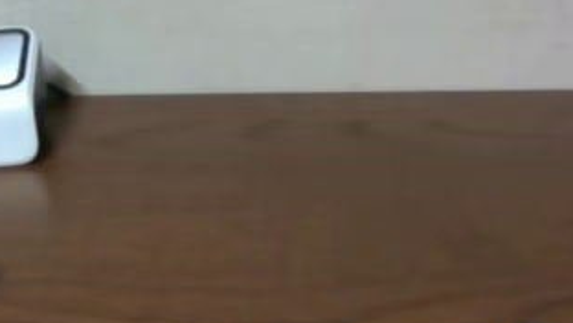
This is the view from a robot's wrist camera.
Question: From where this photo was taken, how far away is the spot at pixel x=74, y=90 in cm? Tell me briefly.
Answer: Roughly 59.7 cm.

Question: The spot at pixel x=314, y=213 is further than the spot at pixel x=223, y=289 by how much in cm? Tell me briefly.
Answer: By about 7.4 cm.

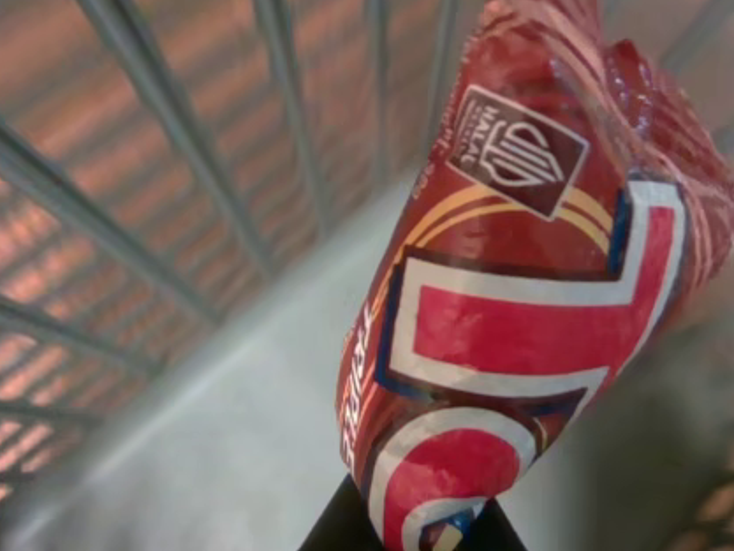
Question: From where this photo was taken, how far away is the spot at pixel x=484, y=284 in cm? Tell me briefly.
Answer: Roughly 6.0 cm.

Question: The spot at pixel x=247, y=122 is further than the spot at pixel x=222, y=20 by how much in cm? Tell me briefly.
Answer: By about 4.0 cm.

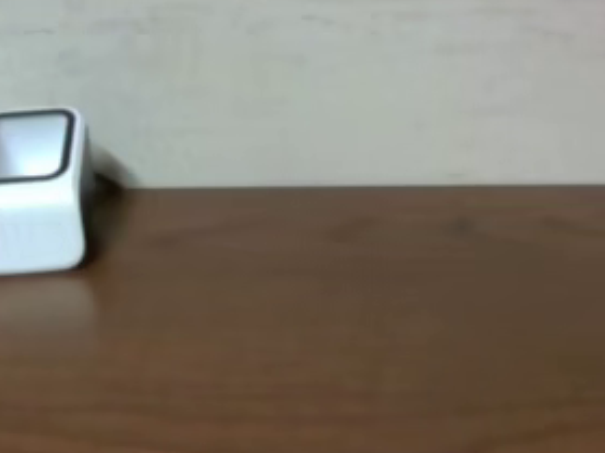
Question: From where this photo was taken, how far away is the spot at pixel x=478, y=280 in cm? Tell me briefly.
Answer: Roughly 47.1 cm.

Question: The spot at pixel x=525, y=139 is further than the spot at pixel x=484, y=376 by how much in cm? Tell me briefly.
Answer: By about 20.2 cm.

